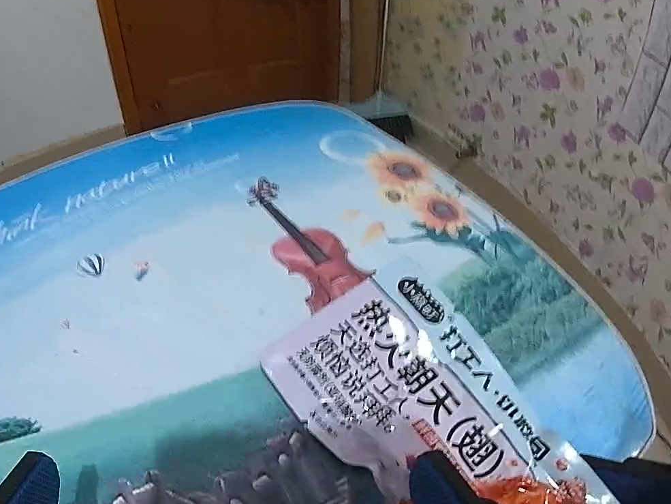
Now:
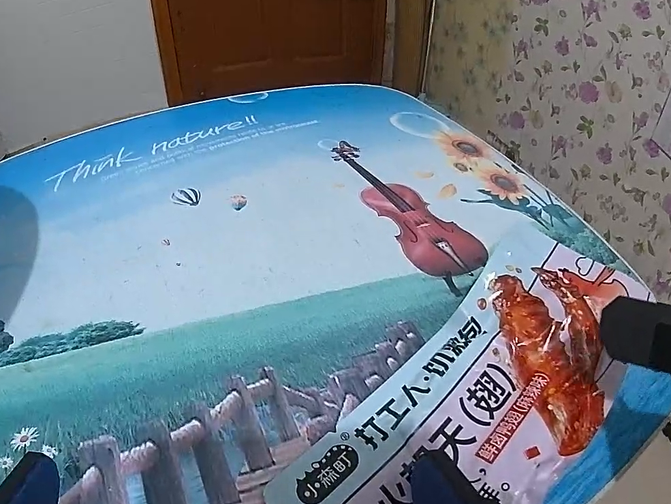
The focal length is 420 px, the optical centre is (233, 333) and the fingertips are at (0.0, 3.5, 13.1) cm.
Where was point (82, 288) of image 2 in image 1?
out of view
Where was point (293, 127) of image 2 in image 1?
[211, 167]
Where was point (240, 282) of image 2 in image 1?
[133, 370]
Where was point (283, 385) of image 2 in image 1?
[167, 490]
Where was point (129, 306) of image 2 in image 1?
[28, 401]
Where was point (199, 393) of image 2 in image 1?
[88, 499]
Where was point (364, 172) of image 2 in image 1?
[280, 218]
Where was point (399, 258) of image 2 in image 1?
[305, 327]
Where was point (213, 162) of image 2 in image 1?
[124, 219]
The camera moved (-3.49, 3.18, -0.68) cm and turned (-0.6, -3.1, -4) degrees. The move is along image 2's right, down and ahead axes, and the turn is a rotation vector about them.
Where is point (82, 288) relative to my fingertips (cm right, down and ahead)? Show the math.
In image 1: out of view, so can't triangulate
Depth ~ 18.0 cm
Right of the camera ~ -6.8 cm
Down from the camera ~ -2.0 cm
From the fingertips = (right, down, depth) - fingertips = (-6.8, -2.0, 18.0) - (0.0, 3.5, 13.1) = (-6.8, -5.5, 4.9) cm
Would the fingertips close on that exact spot? no
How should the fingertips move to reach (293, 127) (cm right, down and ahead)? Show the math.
In image 1: (211, 167)
Lens distortion: too large to triangulate
Depth ~ 26.9 cm
Right of the camera ~ 4.2 cm
Down from the camera ~ -14.5 cm
From the fingertips = (right, down, depth) - fingertips = (4.2, -14.5, 26.9) - (0.0, 3.5, 13.1) = (4.2, -18.0, 13.8) cm
Would the fingertips close on that exact spot? no
